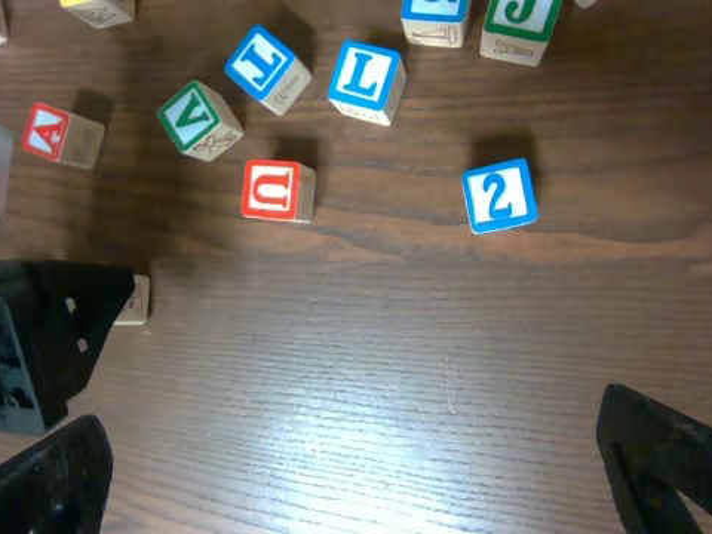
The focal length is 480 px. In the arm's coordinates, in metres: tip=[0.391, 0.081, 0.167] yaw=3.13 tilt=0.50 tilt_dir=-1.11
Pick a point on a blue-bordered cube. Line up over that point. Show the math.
Blue-bordered cube: at (441, 31)
Spot straight below the gripper: (414, 332)
Offset right in the image ≈ 0.015 m
Offset up in the image ≈ 0.151 m
Image right, in the arm's axes = (cos(yaw), sin(yaw)) = (cos(3.13), sin(3.13)) = (-1.000, 0.012)
Image up, in the arm's axes = (-sin(yaw), cos(yaw)) = (-0.012, -1.000)
Move = offset right * image right + offset up * image up = 0.015 * (-1.000, 0.012) + 0.151 * (-0.012, -1.000) = (-0.017, -0.151) m
Goal = tip + move = (0.391, 0.081) + (-0.017, -0.151) = (0.374, -0.070) m
Length of the move = sqrt((-0.017)^2 + (-0.151)^2) = 0.152 m
Already lined up (within 0.02 m)? 0.152 >= 0.02, so no
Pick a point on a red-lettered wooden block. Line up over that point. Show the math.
Red-lettered wooden block: at (279, 180)
Spot straight below the gripper: (414, 332)
Offset right in the image ≈ -0.066 m
Offset up in the image ≈ 0.079 m
Image right, in the arm's axes = (cos(yaw), sin(yaw)) = (cos(3.13), sin(3.13)) = (-1.000, 0.012)
Image up, in the arm's axes = (-sin(yaw), cos(yaw)) = (-0.012, -1.000)
Move = offset right * image right + offset up * image up = -0.066 * (-1.000, 0.012) + 0.079 * (-0.012, -1.000) = (0.065, -0.080) m
Goal = tip + move = (0.391, 0.081) + (0.065, -0.080) = (0.456, 0.001) m
Length of the move = sqrt(0.065^2 + (-0.080)^2) = 0.103 m
Already lined up (within 0.02 m)? 0.103 >= 0.02, so no
